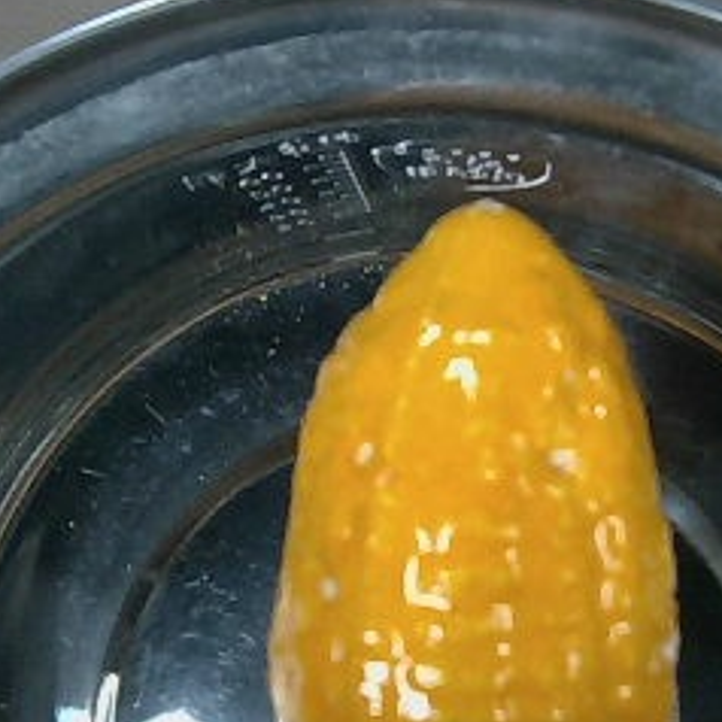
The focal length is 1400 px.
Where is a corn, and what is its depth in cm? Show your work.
Pixel: (474, 596)
Endpoints: (271, 638), (674, 638)
Apparent size = 674 − 271 = 403 px
True size ≈ 4.4 cm
Distance from the camera = focal length × true size / apparent size = 1400 × 4.4 / 403 = 15.3 cm
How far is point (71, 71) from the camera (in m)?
0.20
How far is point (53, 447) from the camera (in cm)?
25.1
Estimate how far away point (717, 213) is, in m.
0.21
